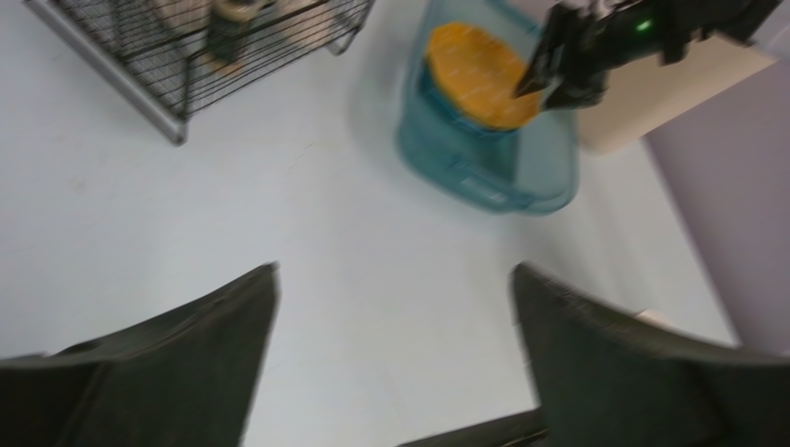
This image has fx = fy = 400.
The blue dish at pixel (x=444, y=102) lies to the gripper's right.
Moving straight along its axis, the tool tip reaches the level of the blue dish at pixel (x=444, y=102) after three hundred ninety-six millimetres.
